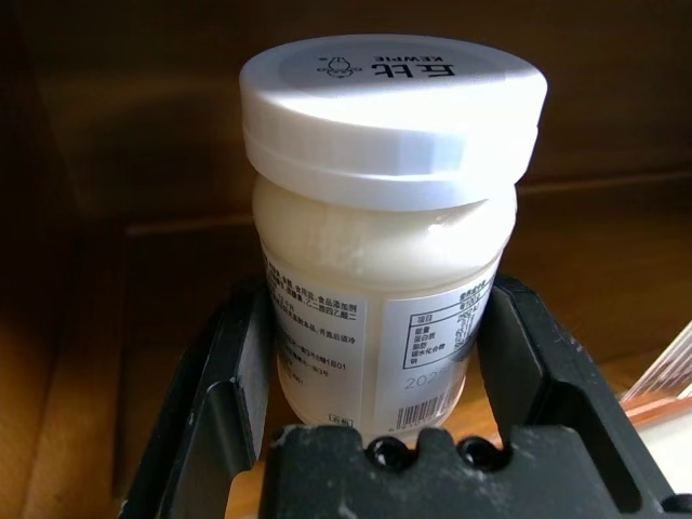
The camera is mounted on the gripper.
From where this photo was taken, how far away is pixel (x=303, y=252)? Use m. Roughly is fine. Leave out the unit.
0.07
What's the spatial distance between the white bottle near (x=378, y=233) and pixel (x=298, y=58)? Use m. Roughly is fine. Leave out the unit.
0.04
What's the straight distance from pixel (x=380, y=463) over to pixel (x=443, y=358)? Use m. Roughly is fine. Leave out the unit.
0.03
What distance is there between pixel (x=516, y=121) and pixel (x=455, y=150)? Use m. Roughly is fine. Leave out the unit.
0.01
